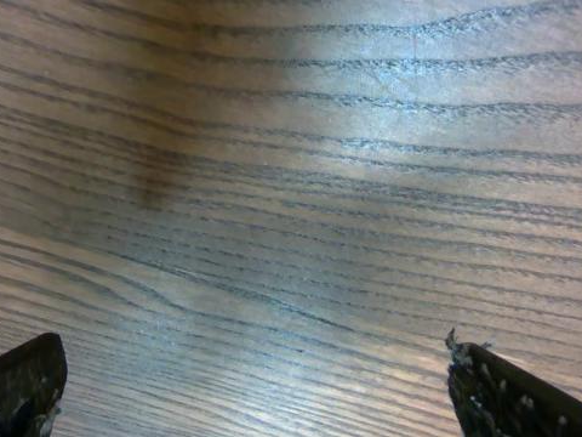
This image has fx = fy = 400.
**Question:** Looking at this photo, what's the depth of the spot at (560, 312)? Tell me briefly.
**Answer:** The depth of the spot at (560, 312) is 0.143 metres.

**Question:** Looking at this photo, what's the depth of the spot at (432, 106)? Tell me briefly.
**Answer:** The depth of the spot at (432, 106) is 0.117 metres.

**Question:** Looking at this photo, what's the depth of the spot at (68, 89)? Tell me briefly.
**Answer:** The depth of the spot at (68, 89) is 0.111 metres.

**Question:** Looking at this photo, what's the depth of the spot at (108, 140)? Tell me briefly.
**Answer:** The depth of the spot at (108, 140) is 0.116 metres.

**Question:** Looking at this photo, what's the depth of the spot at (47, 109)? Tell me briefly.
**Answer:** The depth of the spot at (47, 109) is 0.113 metres.

